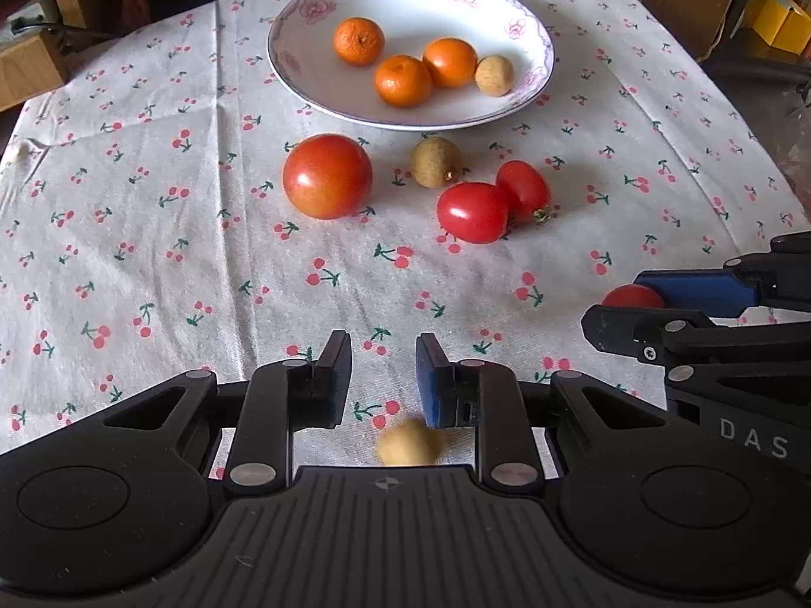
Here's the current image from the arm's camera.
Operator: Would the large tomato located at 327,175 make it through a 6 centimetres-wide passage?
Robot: Yes.
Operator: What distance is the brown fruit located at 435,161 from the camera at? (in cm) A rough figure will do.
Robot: Approximately 22 centimetres.
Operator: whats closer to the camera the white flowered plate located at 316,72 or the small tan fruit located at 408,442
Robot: Looks like the small tan fruit.
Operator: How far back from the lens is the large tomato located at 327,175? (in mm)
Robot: I'd say 200 millimetres.
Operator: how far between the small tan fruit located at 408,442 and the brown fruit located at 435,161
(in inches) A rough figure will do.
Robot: Roughly 5 inches in a straight line.
